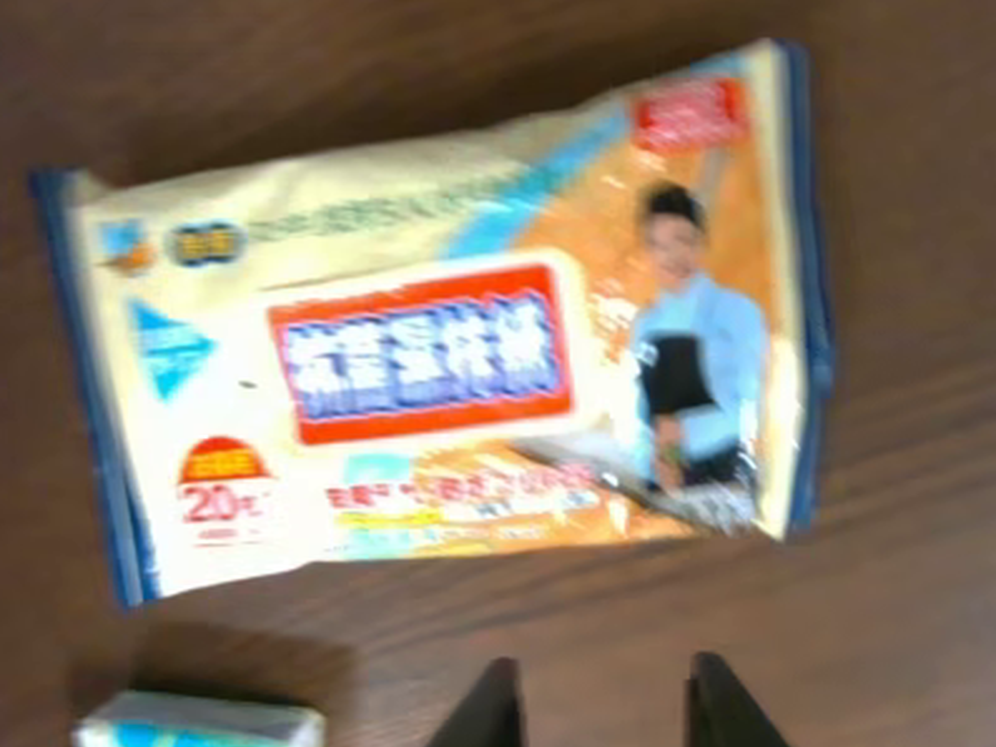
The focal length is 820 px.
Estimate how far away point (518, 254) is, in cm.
21.9
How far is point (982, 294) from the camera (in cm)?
23.9
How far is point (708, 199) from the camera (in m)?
0.215
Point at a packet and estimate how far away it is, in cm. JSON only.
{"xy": [455, 344], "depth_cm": 22.6}
